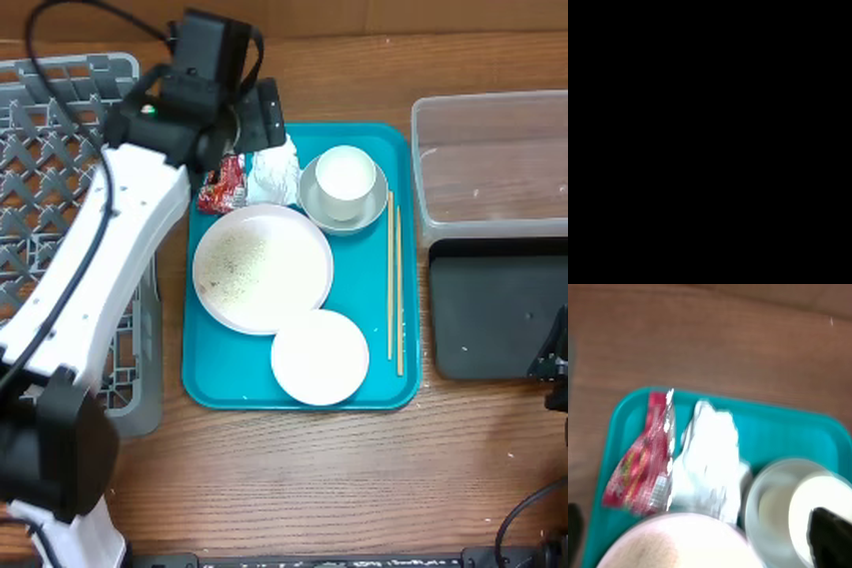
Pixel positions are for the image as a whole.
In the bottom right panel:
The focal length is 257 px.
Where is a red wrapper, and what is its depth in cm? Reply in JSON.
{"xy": [644, 453], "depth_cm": 27.8}
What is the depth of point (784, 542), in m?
0.227
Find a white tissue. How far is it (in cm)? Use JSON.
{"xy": [704, 461], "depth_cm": 27.7}
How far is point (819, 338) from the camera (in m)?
0.372
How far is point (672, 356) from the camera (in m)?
0.326
